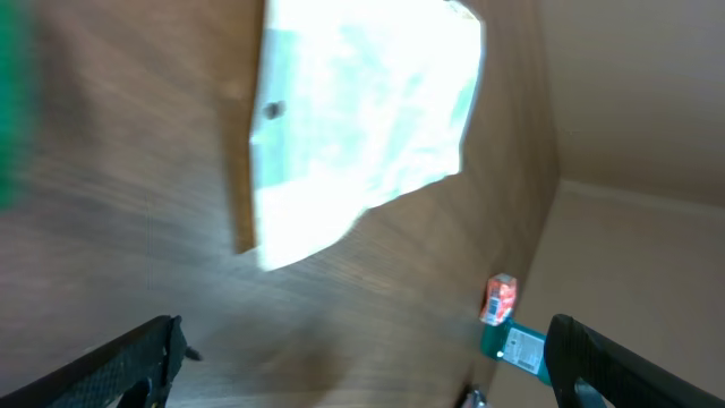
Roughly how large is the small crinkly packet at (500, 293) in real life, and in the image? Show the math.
Actual span ~ 7.9 cm
Endpoints: (493, 325), (505, 275)
Span in the image = sqrt((505 - 493)**2 + (325 - 275)**2) = 51 px
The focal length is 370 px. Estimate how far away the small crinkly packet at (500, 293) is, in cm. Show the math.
Depth = focal length * actual span / span in the image = 370 * 7.9 / 51 = 57.3 cm
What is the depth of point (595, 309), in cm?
73.2
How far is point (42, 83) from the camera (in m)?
0.111
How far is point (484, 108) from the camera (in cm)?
38.8
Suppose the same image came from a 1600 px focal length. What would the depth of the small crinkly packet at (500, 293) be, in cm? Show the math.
Depth = focal length * actual span / span in the image = 1600 * 7.9 / 51 = 247.8 cm
